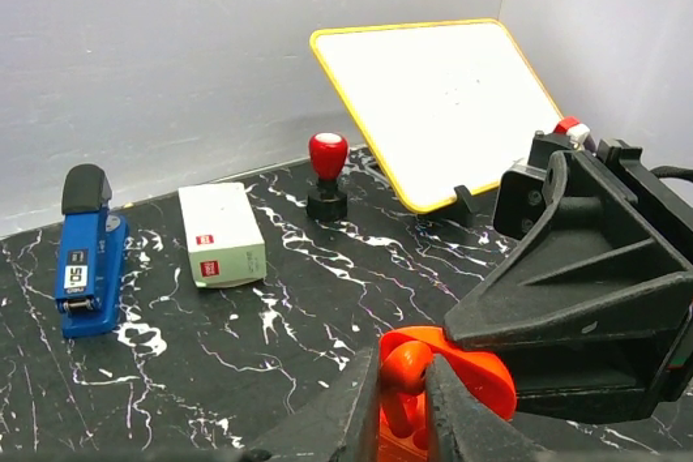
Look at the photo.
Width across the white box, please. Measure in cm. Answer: Looks like 5.4 centimetres.
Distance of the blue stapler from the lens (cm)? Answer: The camera is 35.4 centimetres from the blue stapler.
